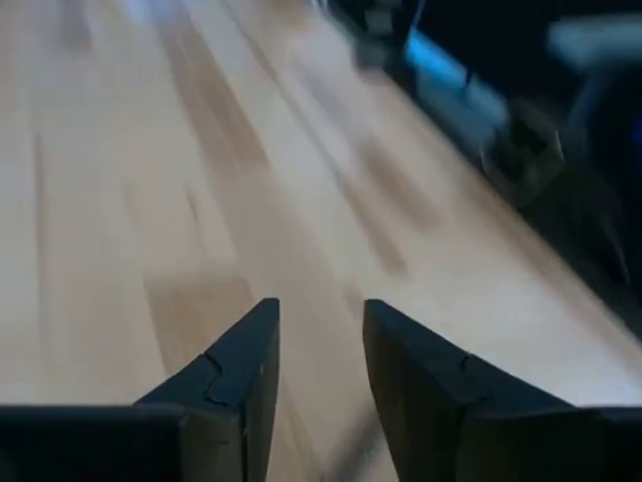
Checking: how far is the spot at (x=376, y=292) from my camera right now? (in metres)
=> roughly 0.23 m
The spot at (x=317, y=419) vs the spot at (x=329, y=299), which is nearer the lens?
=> the spot at (x=317, y=419)
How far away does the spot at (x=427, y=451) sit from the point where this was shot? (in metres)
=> roughly 0.07 m
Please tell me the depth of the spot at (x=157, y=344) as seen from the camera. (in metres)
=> roughly 0.18 m
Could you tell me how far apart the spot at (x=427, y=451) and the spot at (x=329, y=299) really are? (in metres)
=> roughly 0.15 m
